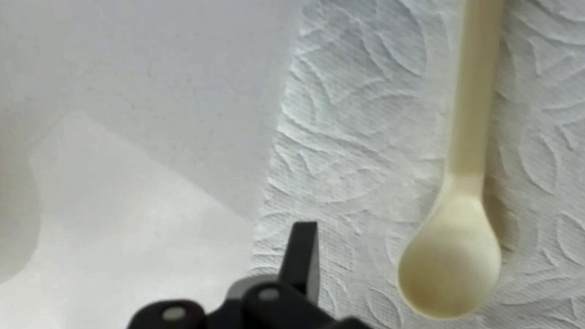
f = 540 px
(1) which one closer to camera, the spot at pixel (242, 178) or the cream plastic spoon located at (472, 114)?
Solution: cream plastic spoon located at (472, 114)
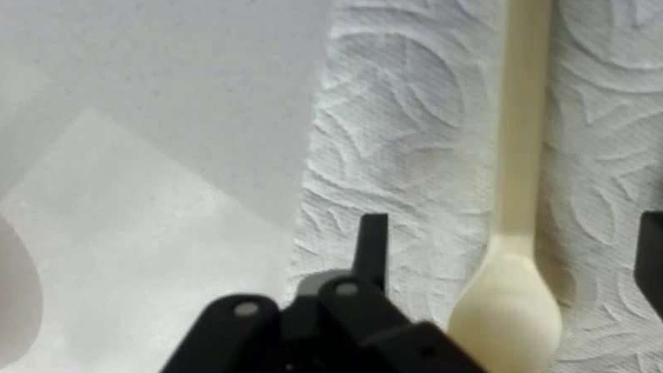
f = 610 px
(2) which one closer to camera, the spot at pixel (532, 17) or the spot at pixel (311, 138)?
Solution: spot at pixel (532, 17)
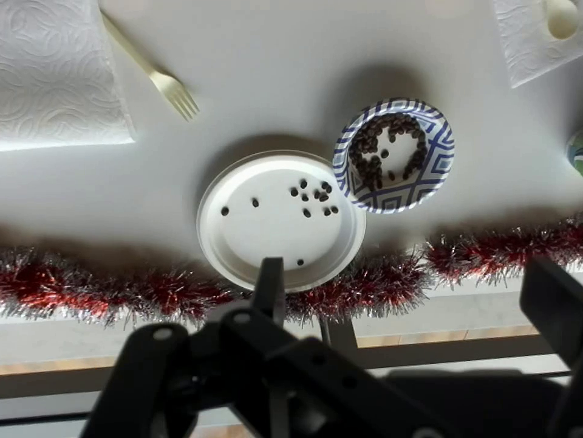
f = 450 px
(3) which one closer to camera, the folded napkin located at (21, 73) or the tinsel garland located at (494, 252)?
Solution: folded napkin
